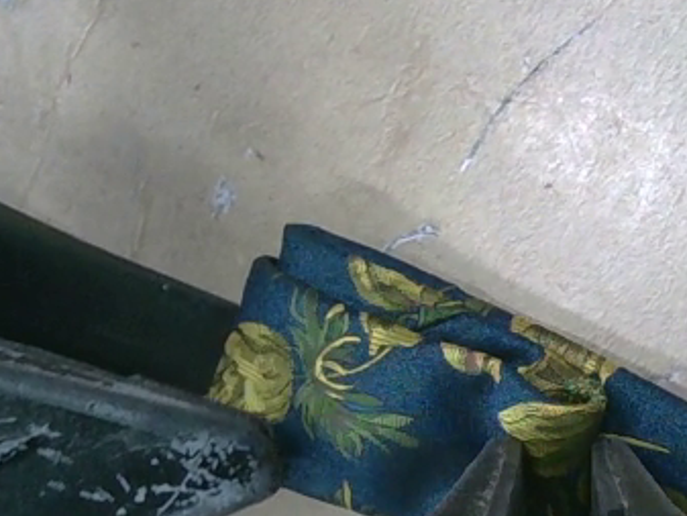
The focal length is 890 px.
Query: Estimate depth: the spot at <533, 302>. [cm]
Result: 16.0
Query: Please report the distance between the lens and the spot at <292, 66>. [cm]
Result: 19.6
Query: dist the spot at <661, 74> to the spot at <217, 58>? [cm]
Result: 10.2
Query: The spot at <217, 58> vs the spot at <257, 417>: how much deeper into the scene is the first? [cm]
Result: 4.7
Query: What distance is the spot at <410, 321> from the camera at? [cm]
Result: 15.7
